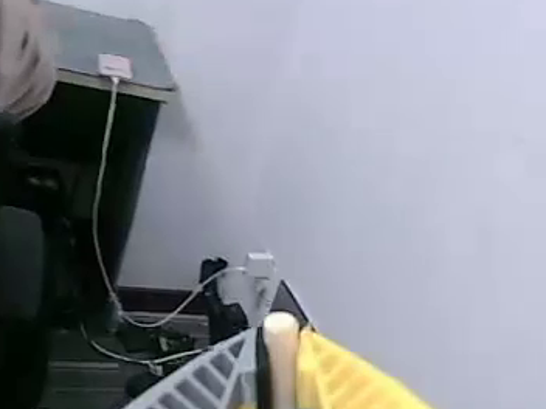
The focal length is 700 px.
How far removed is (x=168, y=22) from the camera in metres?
1.753

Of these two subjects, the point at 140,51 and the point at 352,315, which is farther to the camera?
the point at 140,51

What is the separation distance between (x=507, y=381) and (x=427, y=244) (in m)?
0.264

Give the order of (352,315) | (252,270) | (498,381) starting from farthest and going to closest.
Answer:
(252,270) > (352,315) > (498,381)

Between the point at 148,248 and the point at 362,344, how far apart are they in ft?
2.820

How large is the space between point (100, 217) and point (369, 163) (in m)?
0.873

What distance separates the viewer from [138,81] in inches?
65.77

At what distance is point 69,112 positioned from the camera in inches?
68.33

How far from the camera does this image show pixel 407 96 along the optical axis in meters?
1.214

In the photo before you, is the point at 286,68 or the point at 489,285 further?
the point at 286,68

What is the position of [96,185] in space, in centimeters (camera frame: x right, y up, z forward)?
(-45.5, 5.0, 185.6)

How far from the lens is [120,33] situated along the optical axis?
1853 millimetres

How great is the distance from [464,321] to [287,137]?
715 mm

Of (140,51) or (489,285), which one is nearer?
(489,285)

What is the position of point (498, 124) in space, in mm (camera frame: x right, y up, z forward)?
(327, 116, 1012)

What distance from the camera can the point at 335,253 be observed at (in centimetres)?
141.3

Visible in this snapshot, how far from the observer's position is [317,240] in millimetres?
1493

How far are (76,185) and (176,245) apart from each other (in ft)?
1.025

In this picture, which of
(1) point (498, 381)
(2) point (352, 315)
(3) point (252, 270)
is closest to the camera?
(1) point (498, 381)

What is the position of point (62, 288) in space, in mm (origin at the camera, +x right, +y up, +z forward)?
(-578, -233, 1973)

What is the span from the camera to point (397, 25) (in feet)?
4.114

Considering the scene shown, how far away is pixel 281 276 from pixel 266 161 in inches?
11.80

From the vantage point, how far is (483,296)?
102.2 centimetres
